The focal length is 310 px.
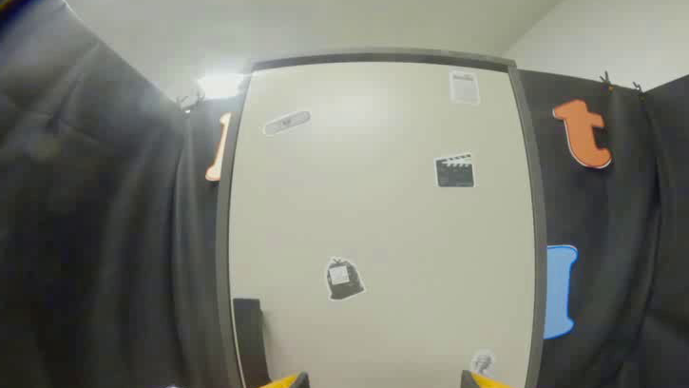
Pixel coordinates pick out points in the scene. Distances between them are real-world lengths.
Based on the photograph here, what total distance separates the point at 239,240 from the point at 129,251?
0.722 metres

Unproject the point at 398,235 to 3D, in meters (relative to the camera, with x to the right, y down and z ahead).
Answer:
(0.049, 0.043, 0.278)

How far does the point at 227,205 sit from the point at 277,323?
14.0 centimetres

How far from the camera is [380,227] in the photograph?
28.1cm

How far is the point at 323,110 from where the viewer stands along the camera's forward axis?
0.319 m

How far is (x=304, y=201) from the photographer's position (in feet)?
0.962

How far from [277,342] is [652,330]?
972mm

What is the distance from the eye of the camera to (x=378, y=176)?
29.5 cm

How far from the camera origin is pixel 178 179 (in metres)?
0.959

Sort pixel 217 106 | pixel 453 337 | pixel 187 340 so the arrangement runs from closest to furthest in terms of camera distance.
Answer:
1. pixel 453 337
2. pixel 187 340
3. pixel 217 106

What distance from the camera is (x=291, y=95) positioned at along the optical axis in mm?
328

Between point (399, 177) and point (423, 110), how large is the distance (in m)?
0.090

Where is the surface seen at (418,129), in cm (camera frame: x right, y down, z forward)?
(7.2, -7.7, 30.6)

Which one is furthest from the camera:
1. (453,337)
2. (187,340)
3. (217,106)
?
(217,106)

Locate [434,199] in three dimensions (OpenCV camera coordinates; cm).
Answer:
(8.4, 0.4, 28.5)

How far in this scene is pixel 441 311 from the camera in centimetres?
25.5

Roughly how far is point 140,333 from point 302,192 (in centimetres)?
81.1

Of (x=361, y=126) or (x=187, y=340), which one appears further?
(x=187, y=340)

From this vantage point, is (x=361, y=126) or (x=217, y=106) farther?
(x=217, y=106)

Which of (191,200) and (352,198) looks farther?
(191,200)

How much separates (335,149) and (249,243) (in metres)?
0.132

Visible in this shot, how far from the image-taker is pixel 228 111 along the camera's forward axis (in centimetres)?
112.7

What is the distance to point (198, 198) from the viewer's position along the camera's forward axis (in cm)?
94.7
